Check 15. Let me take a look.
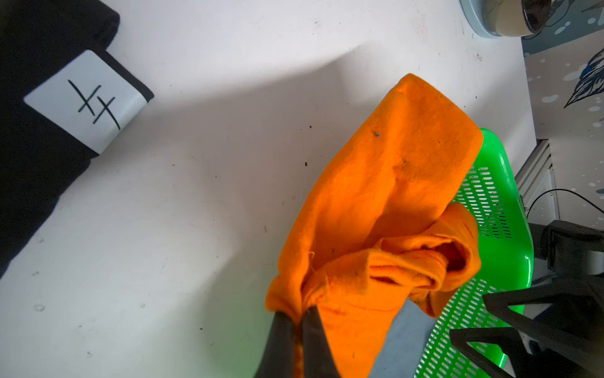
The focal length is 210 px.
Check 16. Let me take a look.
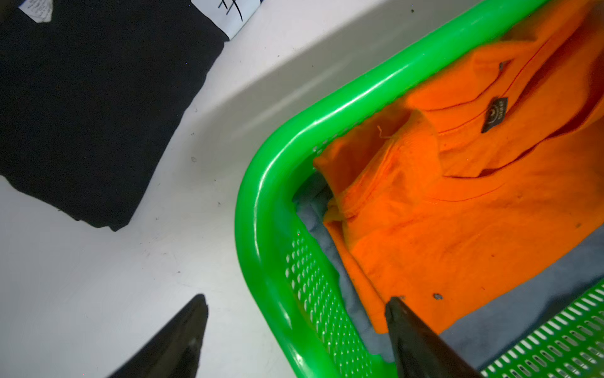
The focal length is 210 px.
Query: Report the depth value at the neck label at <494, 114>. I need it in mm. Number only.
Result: 164
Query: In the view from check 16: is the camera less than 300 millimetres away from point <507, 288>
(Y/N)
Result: Y
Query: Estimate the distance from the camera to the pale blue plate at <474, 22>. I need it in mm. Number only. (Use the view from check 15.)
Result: 358
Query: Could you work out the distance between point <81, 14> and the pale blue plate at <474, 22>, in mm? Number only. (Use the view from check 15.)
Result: 517
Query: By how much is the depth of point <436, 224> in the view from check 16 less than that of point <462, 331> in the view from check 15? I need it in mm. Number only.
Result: 53
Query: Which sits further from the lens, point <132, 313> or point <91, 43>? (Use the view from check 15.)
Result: point <132, 313>
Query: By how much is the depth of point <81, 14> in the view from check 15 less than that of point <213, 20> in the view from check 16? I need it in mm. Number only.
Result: 50
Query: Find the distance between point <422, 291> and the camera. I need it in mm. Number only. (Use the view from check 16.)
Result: 184
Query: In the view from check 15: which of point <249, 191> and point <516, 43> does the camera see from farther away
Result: point <516, 43>
